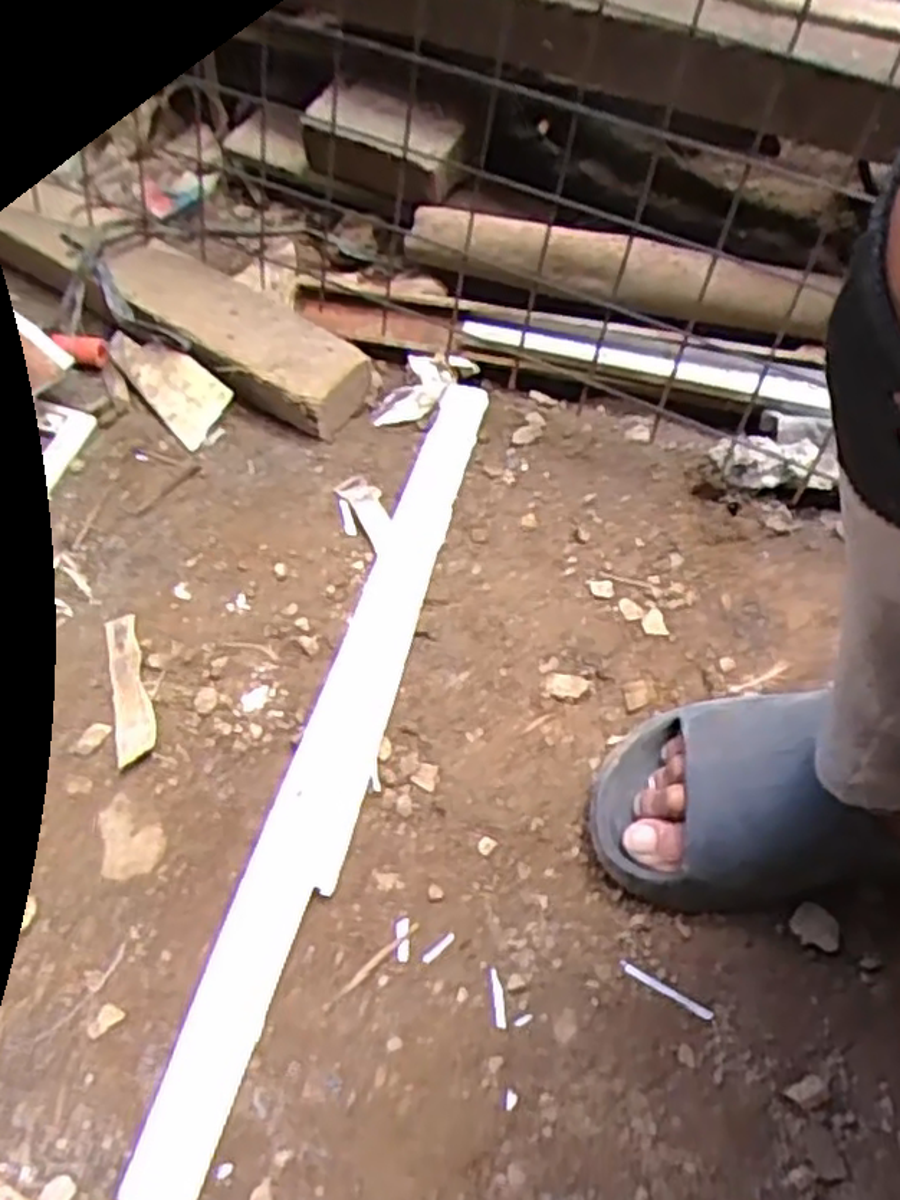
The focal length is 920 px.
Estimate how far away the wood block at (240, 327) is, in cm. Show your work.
Opposite edges: (111, 258), (358, 412)
True size ≈ 23.0 cm
Size in the image = √((358 - 111)² + (412 - 258)²) = 291 px
Distance from the camera = focal length × true size / size in the image = 920 × 23.0 / 291 = 72.7 cm
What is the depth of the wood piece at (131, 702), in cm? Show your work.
Opposite edges: (124, 615), (137, 763)
True size ≈ 9.5 cm
Size in the image = √((137 - 124)² + (763 - 615)²) = 149 px
Distance from the camera = focal length × true size / size in the image = 920 × 9.5 / 149 = 58.7 cm
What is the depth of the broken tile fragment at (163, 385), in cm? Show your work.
Opposite edges: (110, 338), (216, 426)
True size ≈ 10.7 cm
Size in the image = √((216 - 110)² + (426 - 338)²) = 138 px
Distance from the camera = focal length × true size / size in the image = 920 × 10.7 / 138 = 71.3 cm
